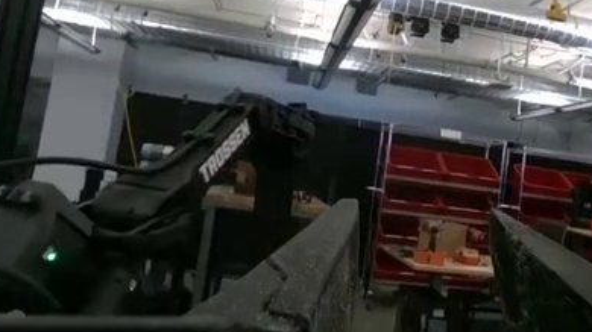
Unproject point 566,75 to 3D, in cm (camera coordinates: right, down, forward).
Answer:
(272.0, -91.0, 453.9)

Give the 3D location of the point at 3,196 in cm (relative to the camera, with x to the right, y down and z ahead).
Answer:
(-19.1, 1.9, 35.7)

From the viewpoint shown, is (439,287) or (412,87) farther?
(412,87)

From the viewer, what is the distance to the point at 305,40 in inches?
189.12

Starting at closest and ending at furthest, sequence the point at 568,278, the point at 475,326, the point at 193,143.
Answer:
the point at 568,278, the point at 193,143, the point at 475,326

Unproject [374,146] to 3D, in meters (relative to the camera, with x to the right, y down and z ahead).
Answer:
(0.719, -0.182, 4.415)

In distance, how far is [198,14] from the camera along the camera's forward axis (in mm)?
4867

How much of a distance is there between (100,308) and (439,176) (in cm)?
388.3

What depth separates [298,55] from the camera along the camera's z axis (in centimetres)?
486.9

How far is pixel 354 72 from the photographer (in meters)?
5.124

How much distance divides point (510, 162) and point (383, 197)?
125.0 centimetres

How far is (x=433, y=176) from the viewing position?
402.1cm

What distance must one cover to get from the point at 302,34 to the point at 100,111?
7.071ft

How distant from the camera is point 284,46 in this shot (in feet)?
15.861

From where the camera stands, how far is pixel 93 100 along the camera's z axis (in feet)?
17.063

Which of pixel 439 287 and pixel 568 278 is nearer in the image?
pixel 568 278

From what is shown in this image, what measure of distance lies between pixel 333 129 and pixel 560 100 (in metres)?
2.445

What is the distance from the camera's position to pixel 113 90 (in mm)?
5229

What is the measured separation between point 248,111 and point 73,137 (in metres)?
5.051

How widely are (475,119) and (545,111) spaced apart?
2.380 feet

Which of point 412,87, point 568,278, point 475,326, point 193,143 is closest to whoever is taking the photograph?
point 568,278

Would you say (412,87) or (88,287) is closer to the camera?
(88,287)

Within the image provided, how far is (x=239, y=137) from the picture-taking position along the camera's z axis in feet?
1.752
